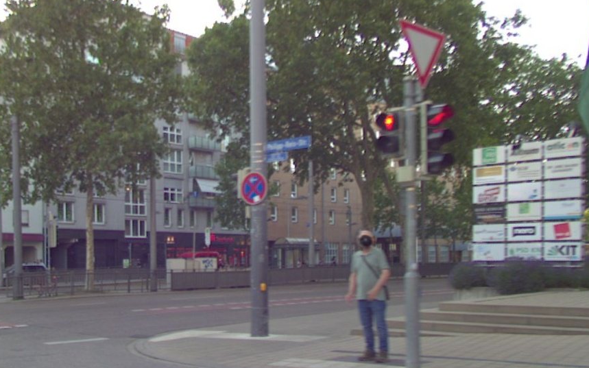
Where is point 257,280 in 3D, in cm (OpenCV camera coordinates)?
(-190, 473, 3453)

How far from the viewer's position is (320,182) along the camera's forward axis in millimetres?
47961

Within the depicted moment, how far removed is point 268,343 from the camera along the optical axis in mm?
12252

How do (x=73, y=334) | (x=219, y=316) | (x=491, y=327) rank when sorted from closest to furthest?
(x=491, y=327), (x=73, y=334), (x=219, y=316)

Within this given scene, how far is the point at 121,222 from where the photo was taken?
59.7 meters

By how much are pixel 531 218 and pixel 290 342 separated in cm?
890

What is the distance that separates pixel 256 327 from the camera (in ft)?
52.1

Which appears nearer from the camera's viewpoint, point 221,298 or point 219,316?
point 219,316

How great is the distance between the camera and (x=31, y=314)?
59.9 feet

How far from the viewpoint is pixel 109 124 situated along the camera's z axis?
1057 inches

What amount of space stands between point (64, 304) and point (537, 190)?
49.7 feet

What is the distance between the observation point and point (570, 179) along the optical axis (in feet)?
59.8

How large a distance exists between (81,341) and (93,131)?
471 inches

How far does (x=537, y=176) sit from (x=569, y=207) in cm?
106

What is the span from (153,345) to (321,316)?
7644mm

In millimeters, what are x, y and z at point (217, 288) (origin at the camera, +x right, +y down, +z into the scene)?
(-3632, 4797, 32101)

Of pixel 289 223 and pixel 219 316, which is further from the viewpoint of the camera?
pixel 289 223

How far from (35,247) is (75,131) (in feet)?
96.6

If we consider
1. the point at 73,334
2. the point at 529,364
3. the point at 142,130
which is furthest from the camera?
the point at 142,130

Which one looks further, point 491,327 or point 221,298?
point 221,298

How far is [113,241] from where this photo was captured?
5930 cm

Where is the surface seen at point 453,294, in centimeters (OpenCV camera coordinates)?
(414, 290, 1927)

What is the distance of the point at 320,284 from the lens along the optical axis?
127 feet
